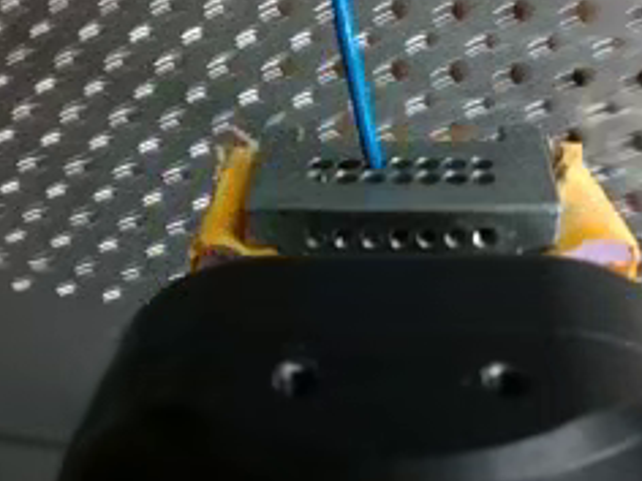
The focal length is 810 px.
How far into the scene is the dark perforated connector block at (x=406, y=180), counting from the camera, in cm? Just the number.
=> 12.7
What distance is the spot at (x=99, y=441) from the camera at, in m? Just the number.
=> 0.078
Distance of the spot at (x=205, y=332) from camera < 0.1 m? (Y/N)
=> Y
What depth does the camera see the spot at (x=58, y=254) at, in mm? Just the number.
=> 328
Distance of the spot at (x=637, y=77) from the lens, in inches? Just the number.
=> 9.9
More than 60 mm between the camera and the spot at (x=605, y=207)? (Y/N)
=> Y
